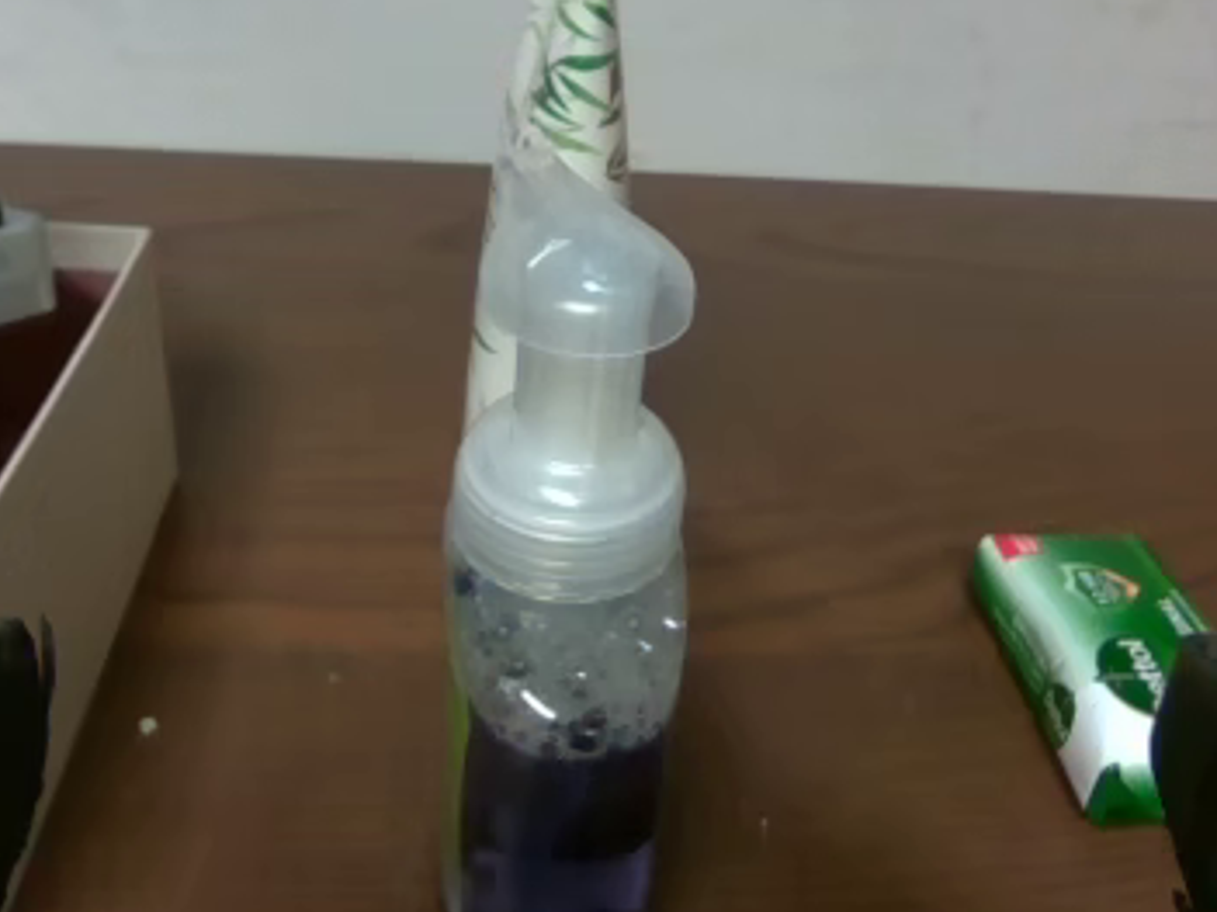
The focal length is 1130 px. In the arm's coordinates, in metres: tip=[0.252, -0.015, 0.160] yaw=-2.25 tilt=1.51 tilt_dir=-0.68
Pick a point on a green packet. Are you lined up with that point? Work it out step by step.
Green packet: at (1086, 608)
Where the gripper would land if it went straight down: below the image
Error right in the image ≈ 0.144 m
Error up in the image ≈ 0.174 m
Image right, in the arm's axes = (cos(yaw), sin(yaw)) = (cos(-2.25), sin(-2.25)) = (-0.628, -0.778)
Image up, in the arm's axes = (-sin(yaw), cos(yaw)) = (0.778, -0.628)
Move = error right · image right + error up · image up = 0.144 · (-0.628, -0.778) + 0.174 · (0.778, -0.628) = (0.045, -0.221) m
Goal = tip + move = (0.252, -0.015) + (0.045, -0.221) = (0.297, -0.236) m
Distance to move = √(0.045² + (-0.221)²) = 0.226 m
Lined up (within 0.02 m)? 0.226 ≥ 0.02, so no
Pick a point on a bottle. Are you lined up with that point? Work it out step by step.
Bottle: at (563, 518)
Where the gripper would land if it went straight down: below the image
Error right in the image ≈ -0.004 m
Error up in the image ≈ 0.079 m
Image right, in the arm's axes = (cos(yaw), sin(yaw)) = (cos(-2.25), sin(-2.25)) = (-0.628, -0.778)
Image up, in the arm's axes = (-sin(yaw), cos(yaw)) = (0.778, -0.628)
Move = error right · image right + error up · image up = -0.004 · (-0.628, -0.778) + 0.079 · (0.778, -0.628) = (0.064, -0.046) m
Goal = tip + move = (0.252, -0.015) + (0.064, -0.046) = (0.316, -0.061) m
Distance to move = √(0.064² + (-0.046)²) = 0.079 m
Lined up (within 0.02 m)? 0.079 ≥ 0.02, so no
